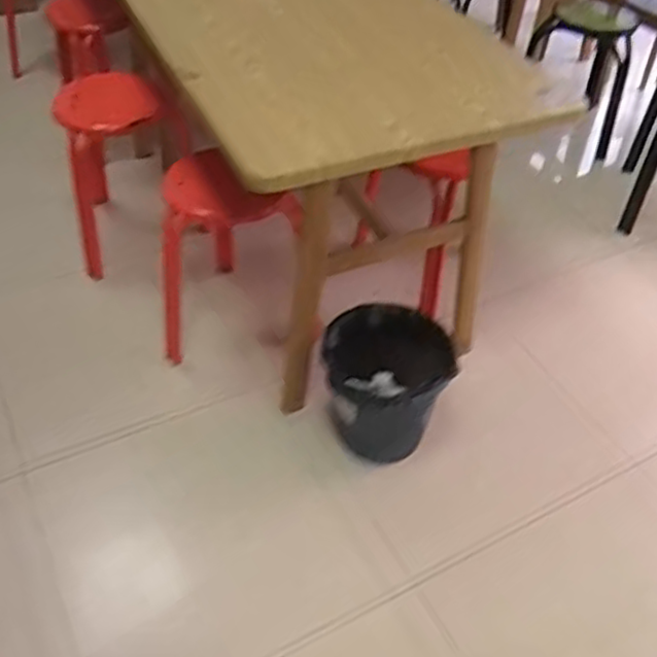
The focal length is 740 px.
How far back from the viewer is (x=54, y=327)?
1.892 metres

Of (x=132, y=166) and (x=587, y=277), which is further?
(x=132, y=166)

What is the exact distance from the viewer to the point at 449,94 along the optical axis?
4.381ft

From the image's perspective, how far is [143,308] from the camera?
186.3 cm

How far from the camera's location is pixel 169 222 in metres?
1.519

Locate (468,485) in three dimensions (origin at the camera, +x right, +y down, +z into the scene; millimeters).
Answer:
(284, 317, 1517)

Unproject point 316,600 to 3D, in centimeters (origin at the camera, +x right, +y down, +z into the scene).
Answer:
(-2.0, 49.2, 138.2)

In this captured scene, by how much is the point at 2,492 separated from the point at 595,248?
157.6cm

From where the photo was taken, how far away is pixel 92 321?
188.7 cm

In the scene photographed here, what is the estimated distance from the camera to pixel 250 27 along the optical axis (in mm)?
1608

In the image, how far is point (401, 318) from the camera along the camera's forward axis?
1528 mm

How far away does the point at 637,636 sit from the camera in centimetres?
133.5

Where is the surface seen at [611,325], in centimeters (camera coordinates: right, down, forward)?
(71.3, -0.7, 184.7)

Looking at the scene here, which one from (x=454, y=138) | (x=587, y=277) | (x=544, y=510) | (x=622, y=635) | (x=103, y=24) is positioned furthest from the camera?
(x=103, y=24)

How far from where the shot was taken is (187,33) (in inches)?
55.44

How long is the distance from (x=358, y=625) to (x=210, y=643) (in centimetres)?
26.0

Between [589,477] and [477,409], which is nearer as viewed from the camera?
[589,477]

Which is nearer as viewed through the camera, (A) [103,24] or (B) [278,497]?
(B) [278,497]

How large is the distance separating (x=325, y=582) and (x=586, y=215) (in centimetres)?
170.4

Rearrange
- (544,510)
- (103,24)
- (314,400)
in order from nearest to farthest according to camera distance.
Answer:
(544,510) → (314,400) → (103,24)

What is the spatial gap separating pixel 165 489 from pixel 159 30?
2.930 feet

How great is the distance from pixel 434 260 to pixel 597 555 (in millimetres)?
707

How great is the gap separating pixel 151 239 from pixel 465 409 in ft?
3.155
